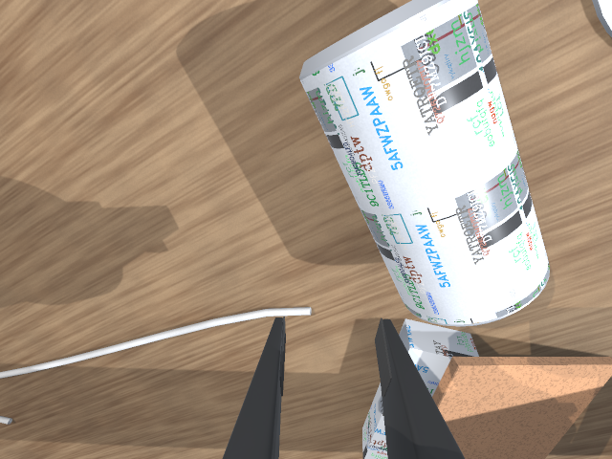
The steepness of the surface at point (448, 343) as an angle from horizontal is 90°.
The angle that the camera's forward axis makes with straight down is 27°.
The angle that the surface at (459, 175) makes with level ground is 14°.
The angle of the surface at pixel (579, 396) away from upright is 73°.
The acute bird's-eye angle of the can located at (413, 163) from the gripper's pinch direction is 62°.
